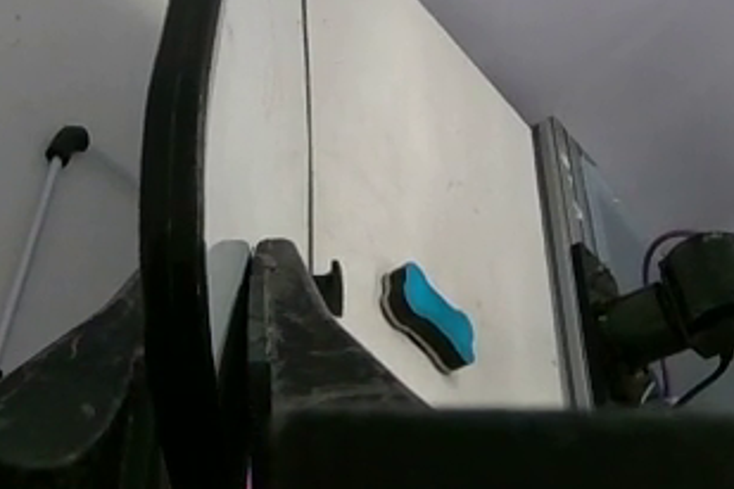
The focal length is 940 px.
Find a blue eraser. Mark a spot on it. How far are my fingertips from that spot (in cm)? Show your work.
Where the fingertips would meet: at (226, 256), depth ≈ 14.9 cm
Blue eraser: at (416, 309), depth ≈ 55.5 cm
Forward = object depth - fingertip depth = 55.5 - 14.9 = 40.6 cm
Right of the fingertips ≈ 9.9 cm
Down from the fingertips ≈ 7.7 cm
Total distance = √(forward² + right² + down²) = √(40.6² + 9.9² + 7.7²) = 42.5 cm
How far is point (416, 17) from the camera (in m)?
0.866
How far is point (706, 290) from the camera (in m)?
0.734
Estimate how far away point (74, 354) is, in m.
0.094
